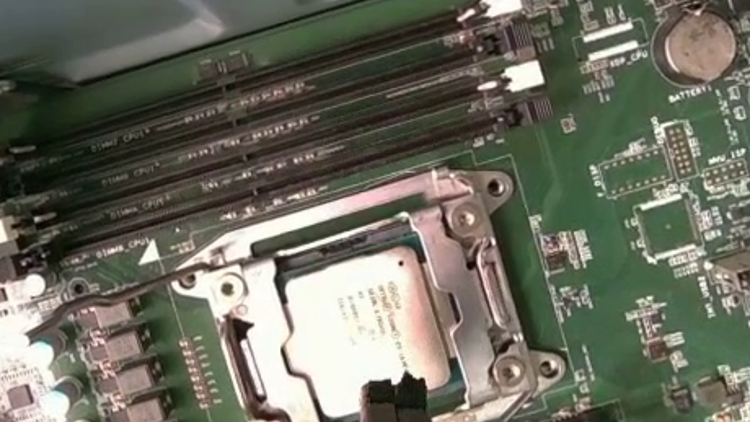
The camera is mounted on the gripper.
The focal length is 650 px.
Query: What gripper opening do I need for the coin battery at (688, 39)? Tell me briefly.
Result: roughly 0.023 meters
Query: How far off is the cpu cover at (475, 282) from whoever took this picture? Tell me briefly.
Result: 0.182 meters.
